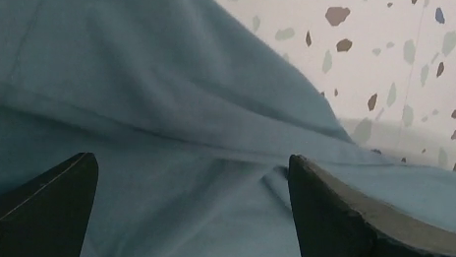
**How long is a straight line from the fingertips to the blue cloth at pixel (86, 46)?
(A) 23.2 cm (B) 15.3 cm (C) 10.1 cm (D) 6.6 cm**
D

